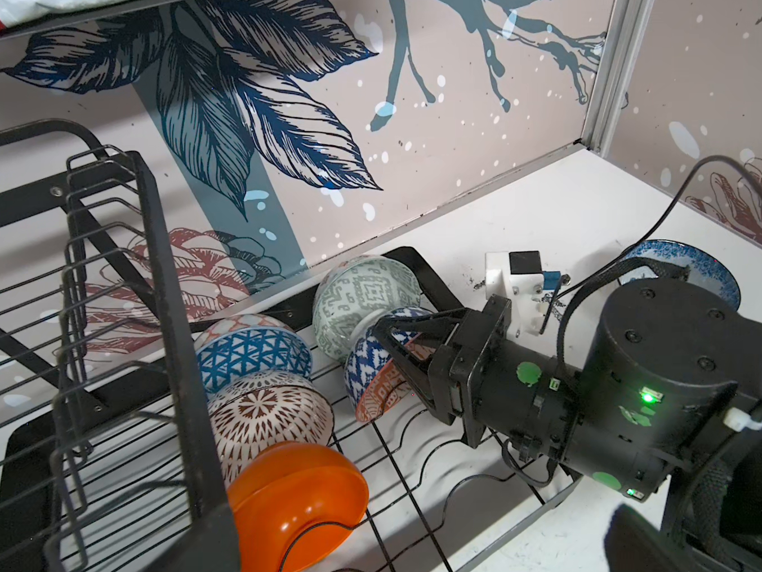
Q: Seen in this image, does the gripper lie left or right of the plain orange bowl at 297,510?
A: right
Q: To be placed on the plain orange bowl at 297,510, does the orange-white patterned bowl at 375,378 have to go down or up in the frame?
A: down
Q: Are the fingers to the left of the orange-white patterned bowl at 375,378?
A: No
